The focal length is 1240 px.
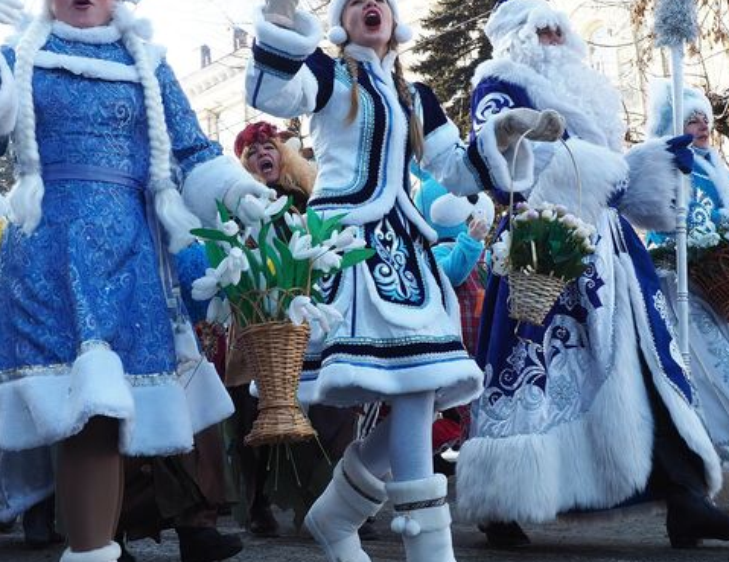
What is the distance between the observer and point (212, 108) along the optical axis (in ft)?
151

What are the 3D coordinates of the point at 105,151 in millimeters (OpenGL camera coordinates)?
(-710, 355, -3403)

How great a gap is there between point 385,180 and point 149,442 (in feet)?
3.95

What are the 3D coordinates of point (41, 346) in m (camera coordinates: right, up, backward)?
(-0.82, -0.17, -3.17)

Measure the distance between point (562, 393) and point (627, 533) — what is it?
1015mm

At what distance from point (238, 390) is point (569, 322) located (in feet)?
7.41

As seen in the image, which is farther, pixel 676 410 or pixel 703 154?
pixel 703 154

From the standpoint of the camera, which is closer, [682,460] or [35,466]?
[35,466]

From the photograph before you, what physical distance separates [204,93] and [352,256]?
1755 inches

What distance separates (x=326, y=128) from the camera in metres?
4.04

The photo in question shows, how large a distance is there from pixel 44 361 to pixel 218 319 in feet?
1.83

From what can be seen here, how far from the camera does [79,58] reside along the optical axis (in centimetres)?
345

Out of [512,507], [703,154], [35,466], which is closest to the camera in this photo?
[35,466]

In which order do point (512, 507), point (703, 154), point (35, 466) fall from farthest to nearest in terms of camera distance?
1. point (703, 154)
2. point (512, 507)
3. point (35, 466)

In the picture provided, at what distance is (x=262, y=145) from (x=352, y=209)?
2.53m

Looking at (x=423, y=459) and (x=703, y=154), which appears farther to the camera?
(x=703, y=154)

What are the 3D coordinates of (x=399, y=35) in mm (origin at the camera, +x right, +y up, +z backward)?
(121, 845, -4268)

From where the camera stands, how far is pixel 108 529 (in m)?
3.16

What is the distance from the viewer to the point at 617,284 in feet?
16.0

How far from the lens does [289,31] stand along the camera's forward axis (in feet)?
11.9

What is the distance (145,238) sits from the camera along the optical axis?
11.2 feet

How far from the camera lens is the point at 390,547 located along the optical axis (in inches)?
204

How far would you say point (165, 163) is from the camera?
3.49 meters
